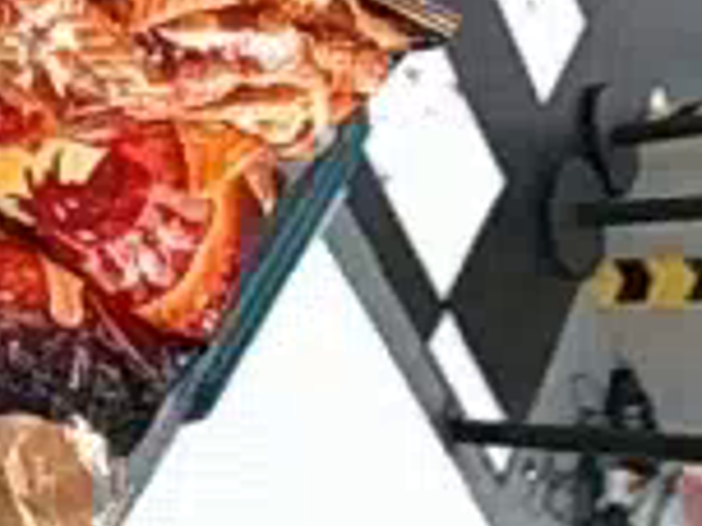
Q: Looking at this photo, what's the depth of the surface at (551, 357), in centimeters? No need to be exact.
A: 255cm.
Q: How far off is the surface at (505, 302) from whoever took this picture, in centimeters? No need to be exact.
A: 237cm.
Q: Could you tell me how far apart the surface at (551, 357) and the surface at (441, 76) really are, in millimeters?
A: 792mm.
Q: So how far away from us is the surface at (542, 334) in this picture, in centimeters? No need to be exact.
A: 251cm.
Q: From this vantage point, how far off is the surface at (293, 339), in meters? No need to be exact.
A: 0.55m.
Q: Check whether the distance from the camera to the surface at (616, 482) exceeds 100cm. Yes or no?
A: Yes.
